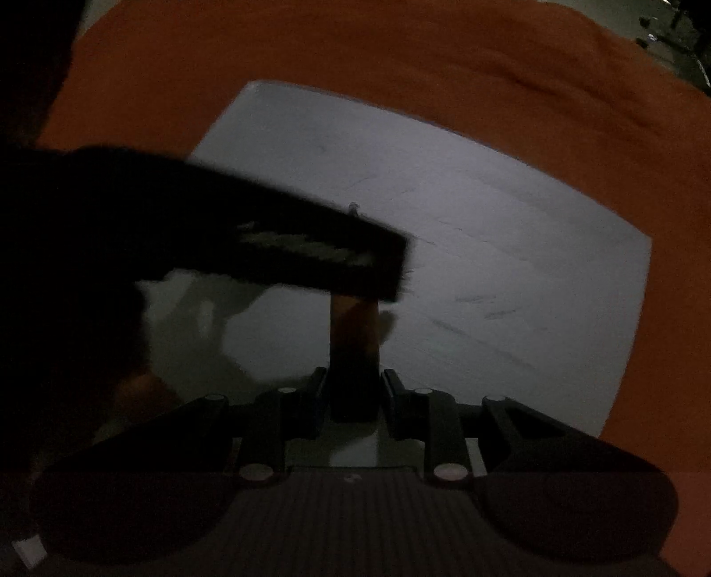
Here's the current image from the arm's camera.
Give an estimate of the distance between the orange cloth at pixel (399, 52) and the point at (452, 282). -> Roughly 299mm
Report the depth value at the orange cloth at pixel (399, 52). -> Roughly 304mm
what depth is the white sheet at pixel (488, 222) at -> Roughly 217mm
Is the point at (556, 309) less than 400mm from the camera? (Y/N) -> Y
Distance from the orange pen at pixel (353, 319) to the white sheet at pixel (488, 222)? -> Roughly 139mm
If you measured straight from the point at (413, 95) to the point at (355, 81) with a ruler, what would you get? -> Roughly 70mm
